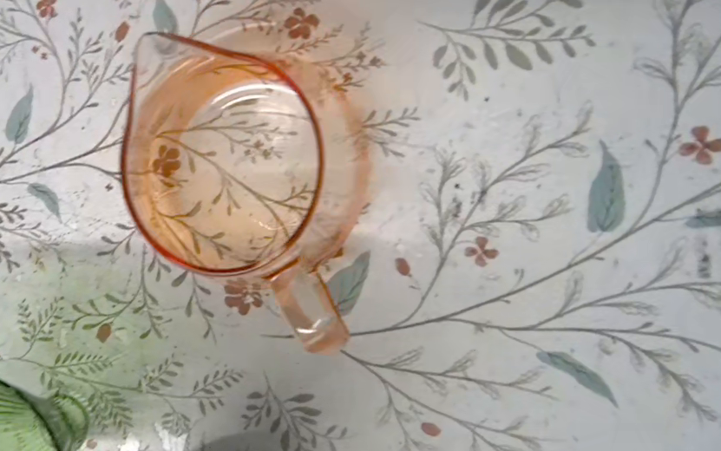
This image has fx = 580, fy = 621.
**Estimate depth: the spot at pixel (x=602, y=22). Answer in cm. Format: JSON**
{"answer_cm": 28.8}

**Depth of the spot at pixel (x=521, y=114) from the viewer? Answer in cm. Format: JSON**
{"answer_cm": 29.0}

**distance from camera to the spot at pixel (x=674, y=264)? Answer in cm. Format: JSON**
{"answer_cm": 29.2}

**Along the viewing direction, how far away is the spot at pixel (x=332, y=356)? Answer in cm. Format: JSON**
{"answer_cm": 29.3}

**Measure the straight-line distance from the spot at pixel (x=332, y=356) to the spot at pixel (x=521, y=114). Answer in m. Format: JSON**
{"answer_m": 0.130}

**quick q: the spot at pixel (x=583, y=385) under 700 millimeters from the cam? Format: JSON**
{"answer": true}

